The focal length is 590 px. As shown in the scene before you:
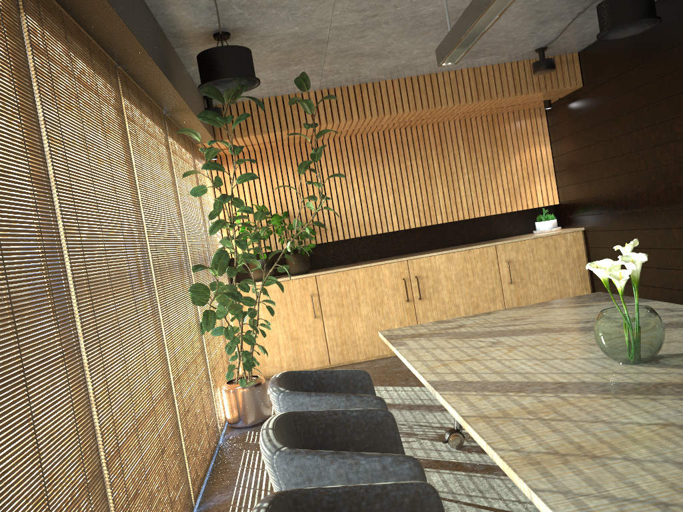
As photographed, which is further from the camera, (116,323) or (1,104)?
(116,323)

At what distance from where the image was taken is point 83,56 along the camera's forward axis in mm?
3228

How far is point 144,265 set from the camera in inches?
149

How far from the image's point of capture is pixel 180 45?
4.95m

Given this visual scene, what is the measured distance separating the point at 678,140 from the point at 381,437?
15.7 feet

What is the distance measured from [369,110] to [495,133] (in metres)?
2.29

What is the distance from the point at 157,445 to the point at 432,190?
235 inches

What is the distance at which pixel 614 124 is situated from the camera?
691 cm

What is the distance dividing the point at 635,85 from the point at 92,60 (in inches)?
218

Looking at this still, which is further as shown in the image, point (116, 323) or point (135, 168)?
point (135, 168)

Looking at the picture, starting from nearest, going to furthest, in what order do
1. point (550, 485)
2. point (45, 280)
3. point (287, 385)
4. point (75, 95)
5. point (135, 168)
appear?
point (550, 485) < point (45, 280) < point (75, 95) < point (287, 385) < point (135, 168)

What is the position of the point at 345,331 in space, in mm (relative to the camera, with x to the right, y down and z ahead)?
(57, 1000, 7815)

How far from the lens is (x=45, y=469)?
6.62ft

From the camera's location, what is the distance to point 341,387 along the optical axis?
3.77m

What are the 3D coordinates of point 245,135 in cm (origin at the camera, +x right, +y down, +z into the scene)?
(-116, -146, 713)

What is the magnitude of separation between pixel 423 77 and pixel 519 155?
219cm

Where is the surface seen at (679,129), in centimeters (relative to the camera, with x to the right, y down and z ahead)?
(333, -124, 582)

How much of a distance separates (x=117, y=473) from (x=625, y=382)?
2252mm

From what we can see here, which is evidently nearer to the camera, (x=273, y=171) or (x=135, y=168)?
(x=135, y=168)

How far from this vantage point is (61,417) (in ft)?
7.24

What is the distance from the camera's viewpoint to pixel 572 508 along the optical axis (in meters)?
1.51

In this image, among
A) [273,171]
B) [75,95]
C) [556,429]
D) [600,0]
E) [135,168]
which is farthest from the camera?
[273,171]

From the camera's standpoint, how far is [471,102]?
7345mm
